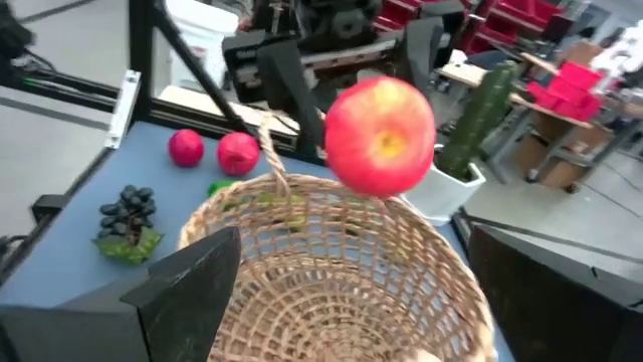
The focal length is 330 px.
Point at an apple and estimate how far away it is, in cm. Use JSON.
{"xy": [380, 136], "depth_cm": 18.3}
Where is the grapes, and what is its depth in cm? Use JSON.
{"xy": [127, 217], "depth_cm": 44.4}
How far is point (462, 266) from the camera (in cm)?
28.3
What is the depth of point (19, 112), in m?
1.683
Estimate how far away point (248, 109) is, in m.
0.836
